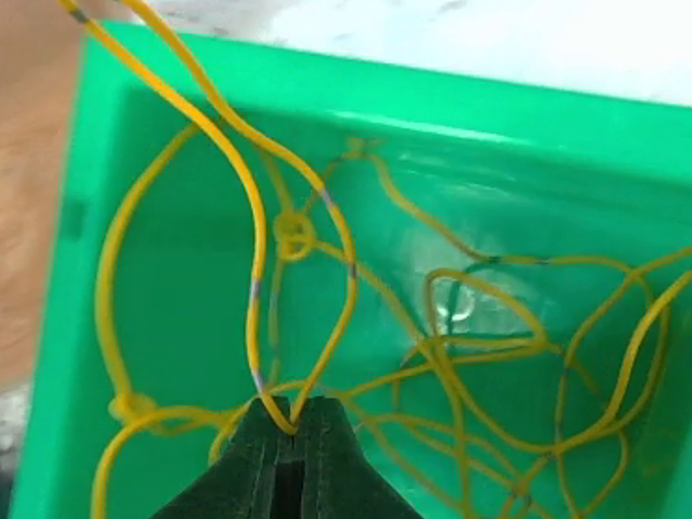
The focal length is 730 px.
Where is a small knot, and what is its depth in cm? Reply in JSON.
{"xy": [294, 227], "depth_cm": 18.9}
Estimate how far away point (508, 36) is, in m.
0.178
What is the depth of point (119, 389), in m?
0.138
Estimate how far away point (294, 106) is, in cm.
11.8
